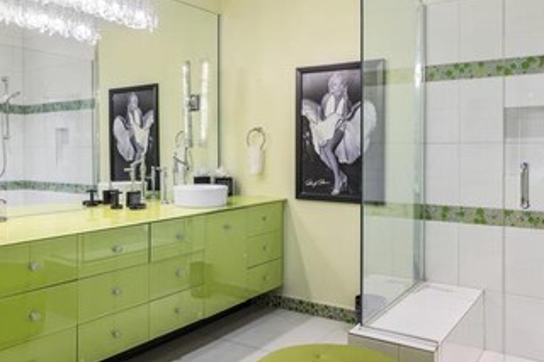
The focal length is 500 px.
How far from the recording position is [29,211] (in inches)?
112

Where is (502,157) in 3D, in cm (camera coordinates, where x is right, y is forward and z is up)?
(132, 290, 14)

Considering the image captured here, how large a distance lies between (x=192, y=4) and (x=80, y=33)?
1.05m

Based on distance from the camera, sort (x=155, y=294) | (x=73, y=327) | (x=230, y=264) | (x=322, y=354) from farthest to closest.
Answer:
(x=230, y=264) → (x=155, y=294) → (x=73, y=327) → (x=322, y=354)

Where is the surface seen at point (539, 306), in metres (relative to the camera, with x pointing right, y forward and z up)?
(1.47, 2.82, -0.68)

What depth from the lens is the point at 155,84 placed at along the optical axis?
11.6 feet

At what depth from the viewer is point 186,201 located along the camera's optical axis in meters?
3.35

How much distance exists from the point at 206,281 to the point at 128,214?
2.17ft

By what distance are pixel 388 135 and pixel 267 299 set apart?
5.78 ft

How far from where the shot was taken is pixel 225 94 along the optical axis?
4006 millimetres

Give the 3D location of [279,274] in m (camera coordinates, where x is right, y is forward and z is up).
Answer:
(0.05, 3.81, -0.70)

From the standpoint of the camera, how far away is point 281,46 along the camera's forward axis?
12.2ft

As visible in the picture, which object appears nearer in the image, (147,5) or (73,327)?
(73,327)

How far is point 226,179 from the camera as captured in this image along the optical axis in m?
3.89

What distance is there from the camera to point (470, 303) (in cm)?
283

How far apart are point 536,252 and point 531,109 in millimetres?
794

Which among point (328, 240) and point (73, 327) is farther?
point (328, 240)

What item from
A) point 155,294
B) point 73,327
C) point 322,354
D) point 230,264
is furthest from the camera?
point 230,264

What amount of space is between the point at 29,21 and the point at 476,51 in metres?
2.60

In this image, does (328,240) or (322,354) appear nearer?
(322,354)

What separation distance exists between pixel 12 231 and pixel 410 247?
220 centimetres

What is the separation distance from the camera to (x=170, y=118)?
12.0 ft

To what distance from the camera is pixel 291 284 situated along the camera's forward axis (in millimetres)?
3815
